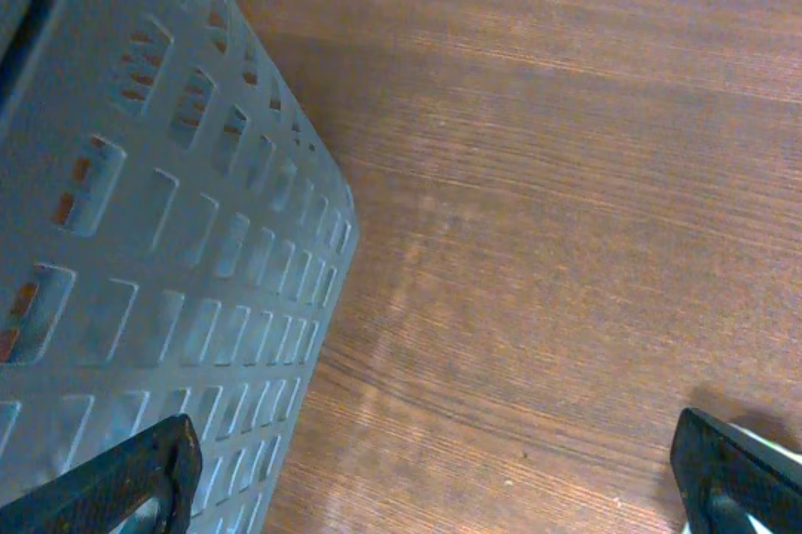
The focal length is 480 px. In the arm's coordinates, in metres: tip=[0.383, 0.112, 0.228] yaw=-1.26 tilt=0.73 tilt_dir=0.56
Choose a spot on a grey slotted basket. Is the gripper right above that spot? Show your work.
Grey slotted basket: at (162, 232)
Going straight down, the gripper lands at: (517, 405)
Offset right in the picture: about -0.102 m
Offset up in the picture: about 0.060 m
Picture right, in the arm's axes = (cos(yaw), sin(yaw)) = (cos(-1.26), sin(-1.26)) = (0.306, -0.952)
Picture up, in the arm's axes = (-sin(yaw), cos(yaw)) = (0.952, 0.306)
Move = offset right * picture right + offset up * picture up = -0.102 * (0.306, -0.952) + 0.060 * (0.952, 0.306) = (0.026, 0.115) m
Goal = tip + move = (0.383, 0.112) + (0.026, 0.115) = (0.409, 0.227) m
Length of the move = sqrt(0.026^2 + 0.115^2) = 0.118 m
Lined up (within 0.02 m)? 0.118 >= 0.02, so no
